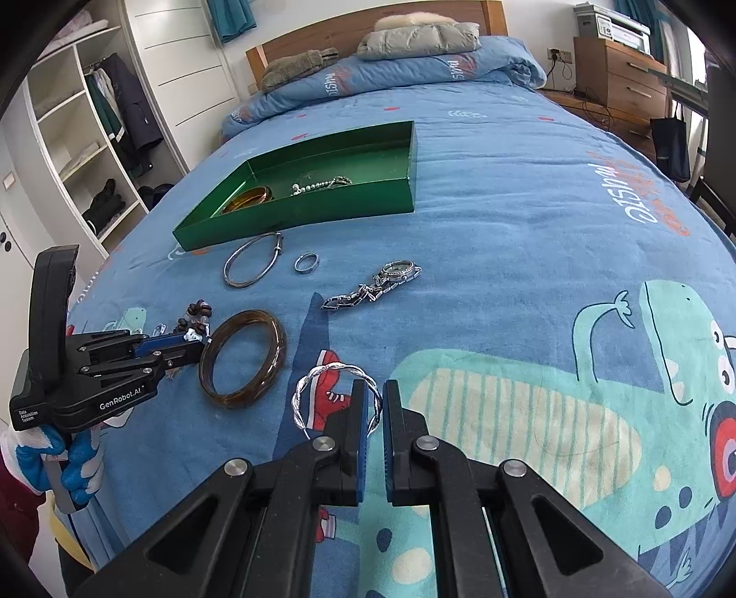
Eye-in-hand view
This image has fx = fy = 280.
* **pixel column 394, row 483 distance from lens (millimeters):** 63
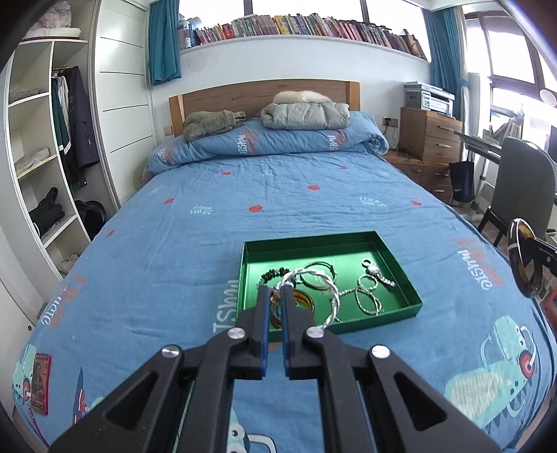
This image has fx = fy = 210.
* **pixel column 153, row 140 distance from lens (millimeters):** 1556
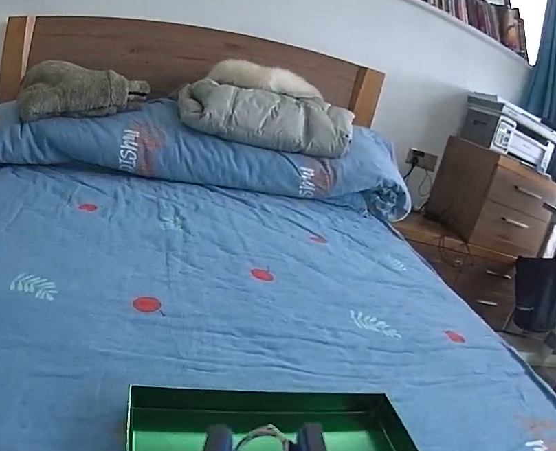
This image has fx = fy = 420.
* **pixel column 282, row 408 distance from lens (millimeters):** 435
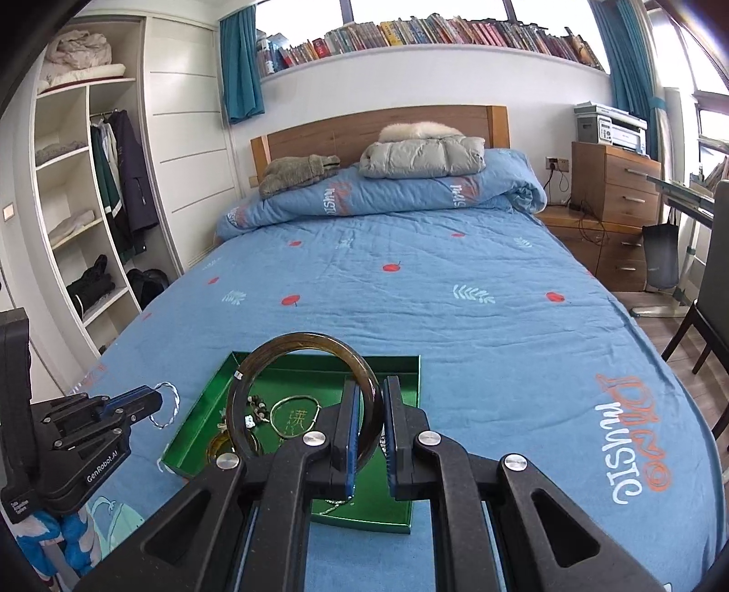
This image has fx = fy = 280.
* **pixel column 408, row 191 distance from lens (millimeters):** 1084
